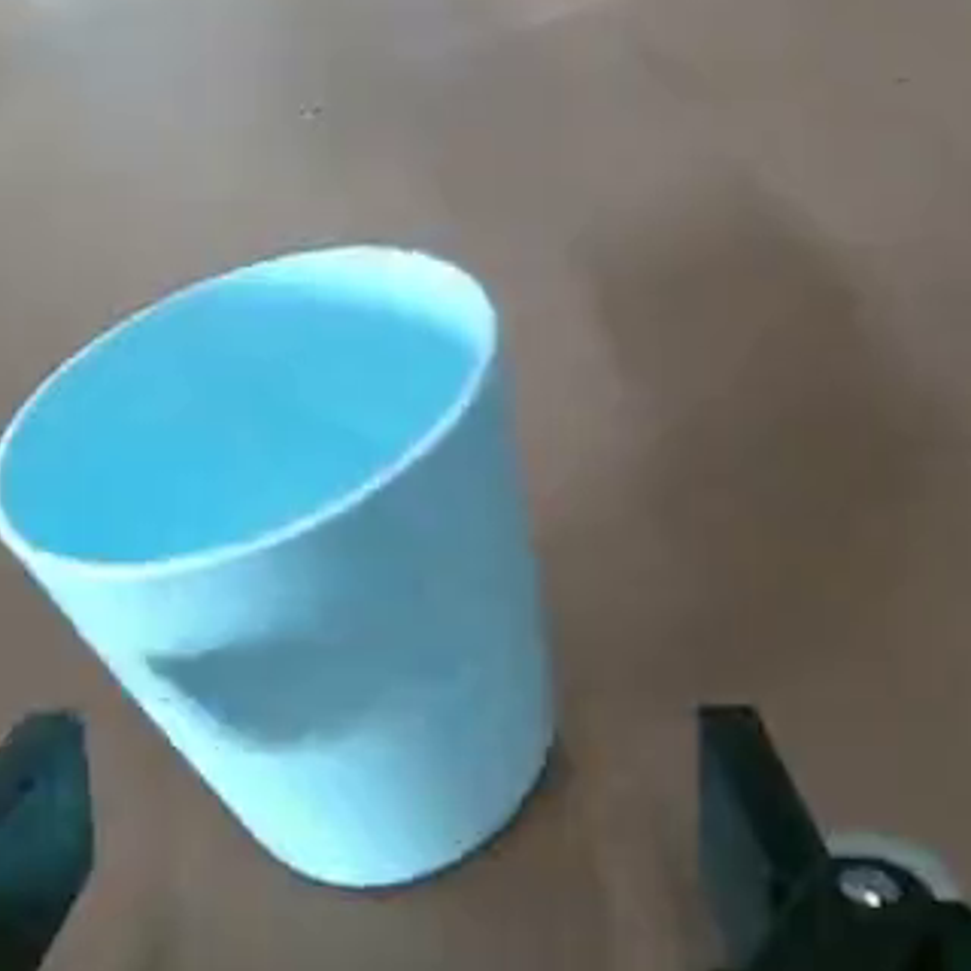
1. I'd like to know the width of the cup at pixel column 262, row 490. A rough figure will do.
6 cm
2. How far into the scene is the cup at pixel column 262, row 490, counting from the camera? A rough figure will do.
21 cm
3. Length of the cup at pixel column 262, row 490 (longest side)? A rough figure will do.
10 cm
